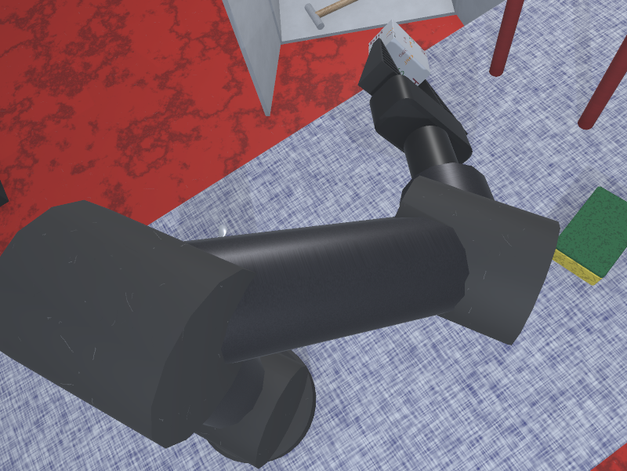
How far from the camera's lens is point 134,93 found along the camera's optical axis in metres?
1.796

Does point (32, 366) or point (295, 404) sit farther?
point (295, 404)

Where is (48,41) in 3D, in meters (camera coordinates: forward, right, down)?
(1.962, -1.024, -0.748)

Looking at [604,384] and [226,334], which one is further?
[604,384]

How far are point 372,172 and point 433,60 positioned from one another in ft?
0.662

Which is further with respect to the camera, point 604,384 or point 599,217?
point 599,217

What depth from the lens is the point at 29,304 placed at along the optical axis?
0.799 feet

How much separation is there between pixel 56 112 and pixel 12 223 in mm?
435

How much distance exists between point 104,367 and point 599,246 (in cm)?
52.8

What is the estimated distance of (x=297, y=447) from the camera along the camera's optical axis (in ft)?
1.822

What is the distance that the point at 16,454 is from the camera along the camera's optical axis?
1.956 feet

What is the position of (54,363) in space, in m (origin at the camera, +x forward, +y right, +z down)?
(0.244, -0.125, 0.062)

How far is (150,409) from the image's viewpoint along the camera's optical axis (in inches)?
8.82

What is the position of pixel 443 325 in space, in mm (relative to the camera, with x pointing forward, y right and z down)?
(584, 150, 103)

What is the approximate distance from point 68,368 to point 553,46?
0.732 meters

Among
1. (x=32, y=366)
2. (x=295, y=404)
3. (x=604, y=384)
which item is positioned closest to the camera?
(x=32, y=366)

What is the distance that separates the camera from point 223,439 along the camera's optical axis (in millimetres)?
441

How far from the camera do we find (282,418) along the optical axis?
47.0 cm

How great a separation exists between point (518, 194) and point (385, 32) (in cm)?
25.7

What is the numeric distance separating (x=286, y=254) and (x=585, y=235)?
42.0 cm

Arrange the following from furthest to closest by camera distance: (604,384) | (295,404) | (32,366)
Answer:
(604,384) → (295,404) → (32,366)

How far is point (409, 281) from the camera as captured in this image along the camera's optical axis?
1.063ft

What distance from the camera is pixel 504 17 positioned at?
2.026ft
